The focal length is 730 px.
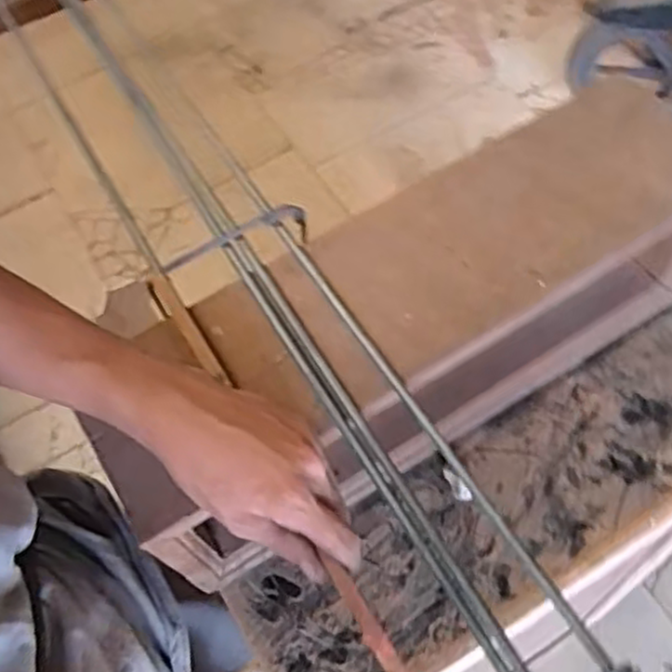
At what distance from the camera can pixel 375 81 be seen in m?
2.26

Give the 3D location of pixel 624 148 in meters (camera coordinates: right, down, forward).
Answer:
(0.216, -0.135, 0.549)

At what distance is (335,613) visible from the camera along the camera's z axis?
53.5cm

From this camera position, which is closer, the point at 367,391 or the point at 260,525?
the point at 260,525

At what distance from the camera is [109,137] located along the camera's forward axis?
2.31 meters

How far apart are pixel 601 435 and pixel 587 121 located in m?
0.25

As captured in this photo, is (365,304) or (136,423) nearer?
(136,423)

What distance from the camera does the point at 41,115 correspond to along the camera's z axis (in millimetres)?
2165

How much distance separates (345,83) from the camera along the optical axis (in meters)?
2.30

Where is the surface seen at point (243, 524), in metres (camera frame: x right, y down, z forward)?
(-0.050, 0.107, 0.402)

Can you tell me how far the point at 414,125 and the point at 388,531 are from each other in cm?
176.6

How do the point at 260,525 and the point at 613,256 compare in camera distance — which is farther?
the point at 613,256

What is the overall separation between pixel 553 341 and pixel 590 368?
0.150 ft

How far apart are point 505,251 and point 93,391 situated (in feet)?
0.93

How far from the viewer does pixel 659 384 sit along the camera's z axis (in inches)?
23.86

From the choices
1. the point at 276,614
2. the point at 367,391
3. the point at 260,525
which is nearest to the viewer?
the point at 260,525

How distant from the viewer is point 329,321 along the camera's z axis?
0.50 m

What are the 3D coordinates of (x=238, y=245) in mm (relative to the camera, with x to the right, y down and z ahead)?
(-65, -59, 537)

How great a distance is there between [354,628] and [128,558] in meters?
0.17

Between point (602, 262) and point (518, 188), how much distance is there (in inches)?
3.49

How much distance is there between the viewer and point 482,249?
0.52 m

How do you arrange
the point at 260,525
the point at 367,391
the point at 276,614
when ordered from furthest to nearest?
the point at 276,614, the point at 367,391, the point at 260,525

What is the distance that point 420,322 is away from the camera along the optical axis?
490 millimetres
